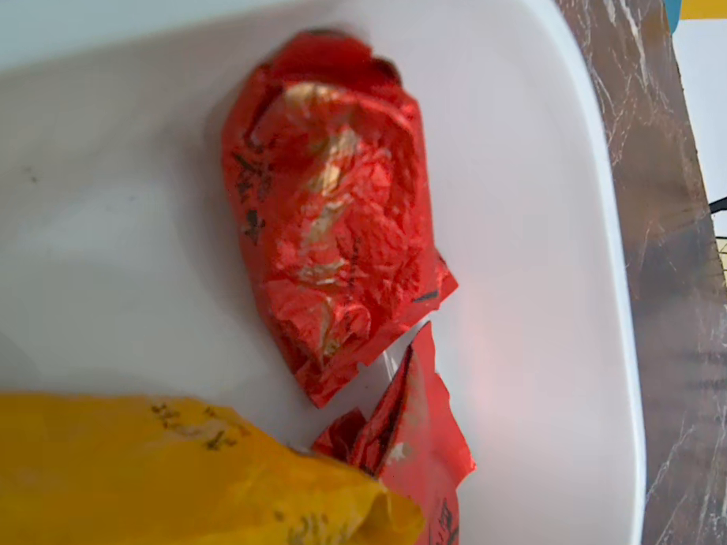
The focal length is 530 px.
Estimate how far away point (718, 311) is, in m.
0.40
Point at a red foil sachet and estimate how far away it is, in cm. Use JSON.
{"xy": [323, 142], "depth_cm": 9.9}
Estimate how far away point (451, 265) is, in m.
0.15
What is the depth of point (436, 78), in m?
0.11
